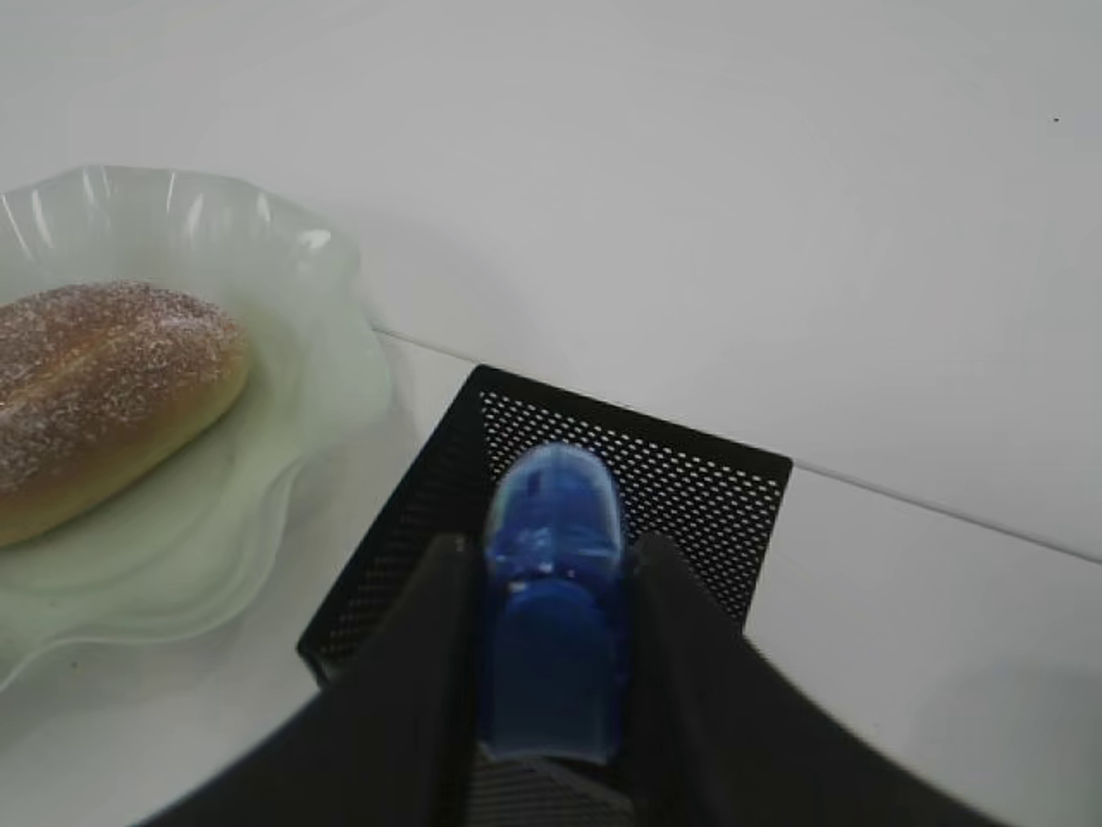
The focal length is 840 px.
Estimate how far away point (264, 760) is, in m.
0.068
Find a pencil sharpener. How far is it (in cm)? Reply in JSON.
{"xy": [551, 595], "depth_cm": 9.7}
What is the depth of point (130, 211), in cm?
33.6
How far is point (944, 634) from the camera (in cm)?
25.6
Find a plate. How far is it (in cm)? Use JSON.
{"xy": [276, 500], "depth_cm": 24.1}
